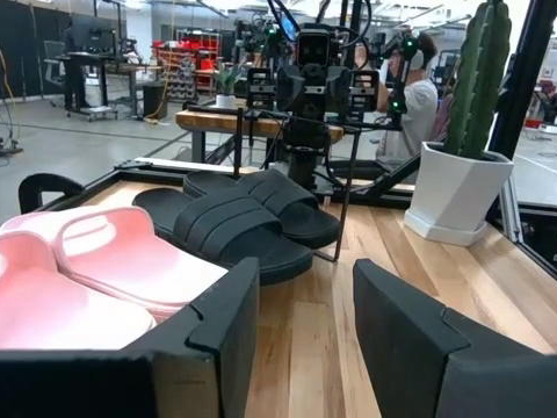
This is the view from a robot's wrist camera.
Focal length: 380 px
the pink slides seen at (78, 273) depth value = 0.291 metres.
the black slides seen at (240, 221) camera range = 0.376 metres.
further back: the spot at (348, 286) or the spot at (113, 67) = The spot at (113, 67).
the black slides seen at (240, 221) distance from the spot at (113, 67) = 6.031 metres.
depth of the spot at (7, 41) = 4.764 metres.
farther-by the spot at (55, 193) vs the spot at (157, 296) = 0.356 metres.
